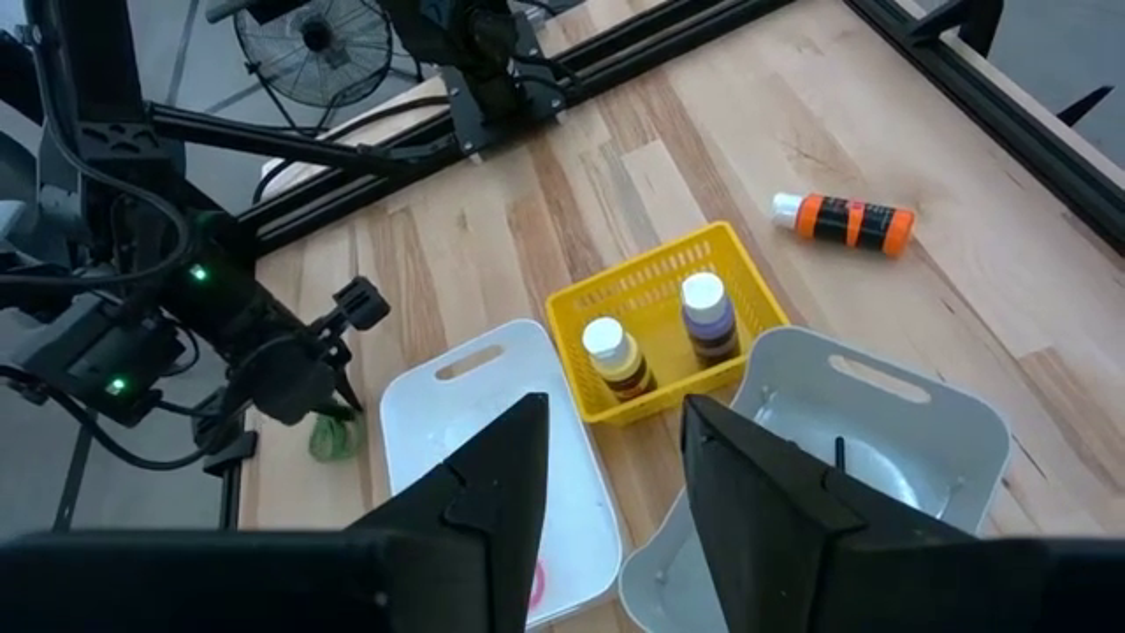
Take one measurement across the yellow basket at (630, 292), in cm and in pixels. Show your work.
Actual size ≈ 15.2 cm
Edge pixels: (565, 370), (764, 284)
Size in the image = sqrt((764 - 565)^2 + (370 - 284)^2) = 217 px
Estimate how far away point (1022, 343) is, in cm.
37.8
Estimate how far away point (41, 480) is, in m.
1.956
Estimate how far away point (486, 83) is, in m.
0.607
